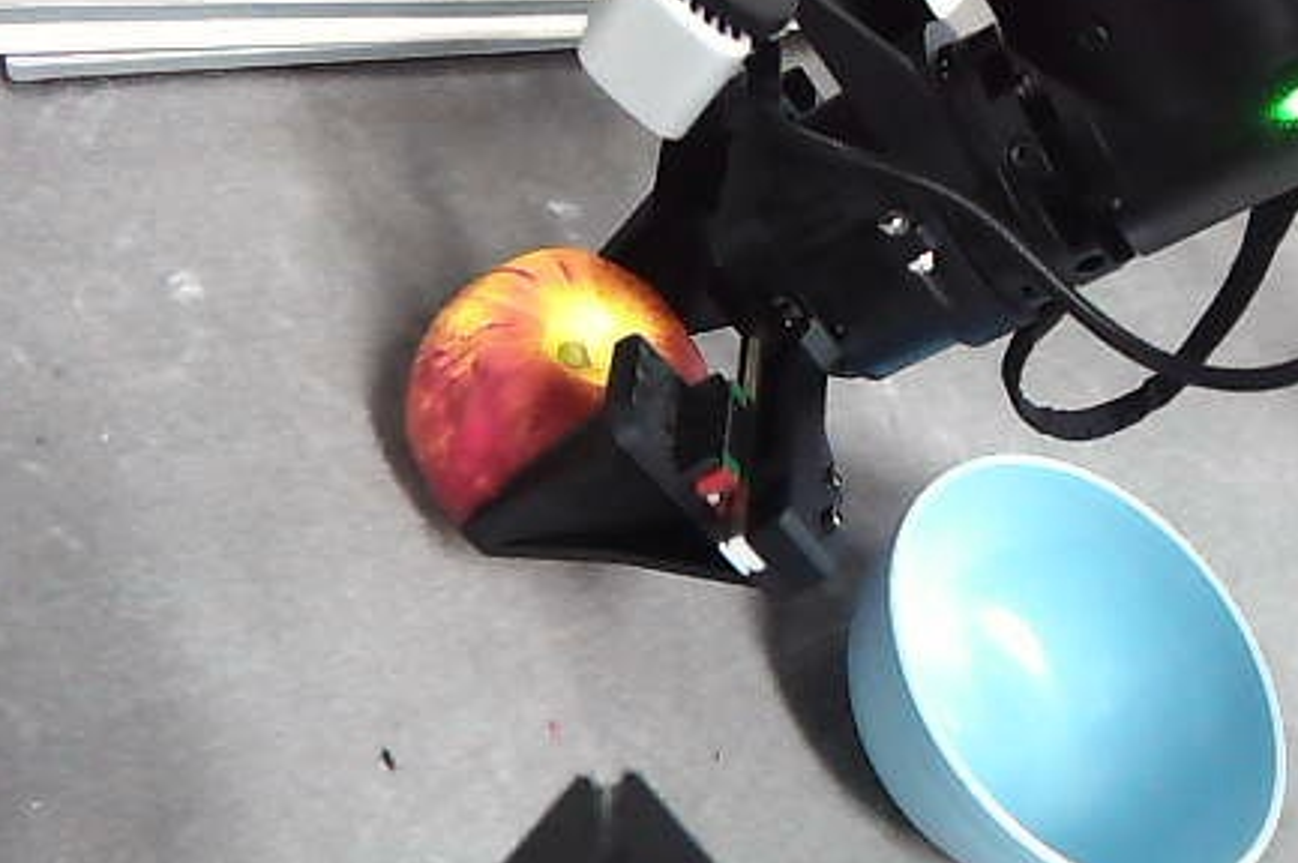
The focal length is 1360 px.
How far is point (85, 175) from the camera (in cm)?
36.5
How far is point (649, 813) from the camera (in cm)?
11.0
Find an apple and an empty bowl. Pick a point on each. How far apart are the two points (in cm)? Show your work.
Apple: pixel (529, 349), depth ~ 31.7 cm
Empty bowl: pixel (1068, 678), depth ~ 40.4 cm
Gap across the image ~ 17.9 cm
Depth gap = 40.4 - 31.7 = 8.7 cm
Total distance = sqrt(gap across the image**2 + depth gap**2) = sqrt(17.9**2 + 8.7**2) = 19.9 cm
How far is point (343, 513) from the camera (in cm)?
34.8
